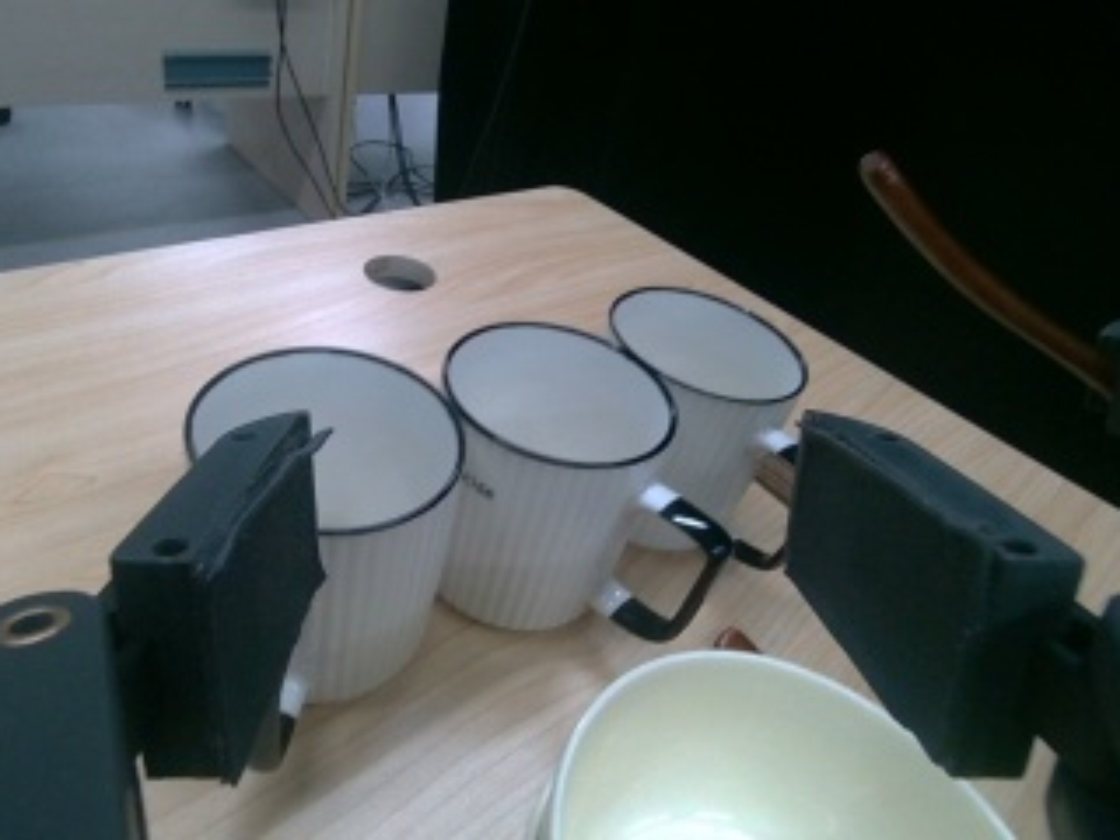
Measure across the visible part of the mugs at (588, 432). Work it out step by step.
Physical span ≈ 11.0 cm
Edge pixels: (585, 609), (590, 333)
Apparent span = √((590 - 585)² + (609 - 333)²) = 276 px
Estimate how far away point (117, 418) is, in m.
0.360
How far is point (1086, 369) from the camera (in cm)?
19.5
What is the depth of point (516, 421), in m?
0.317
